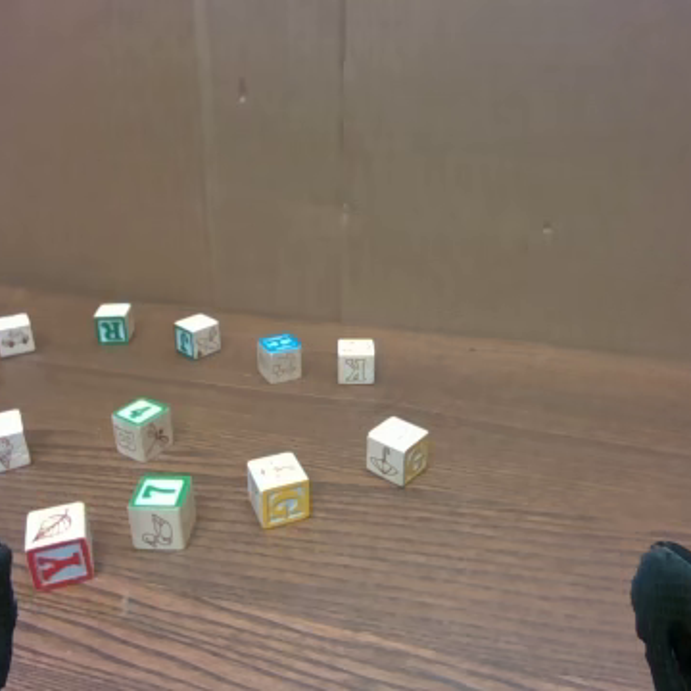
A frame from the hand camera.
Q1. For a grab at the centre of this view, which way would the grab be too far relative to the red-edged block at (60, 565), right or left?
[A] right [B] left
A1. [A]

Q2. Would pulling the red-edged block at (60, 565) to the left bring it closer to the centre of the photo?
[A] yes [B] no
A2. [B]

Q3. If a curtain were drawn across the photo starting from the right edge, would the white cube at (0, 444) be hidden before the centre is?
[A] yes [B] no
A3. [B]

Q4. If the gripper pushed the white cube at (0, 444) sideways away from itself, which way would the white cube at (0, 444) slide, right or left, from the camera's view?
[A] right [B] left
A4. [B]

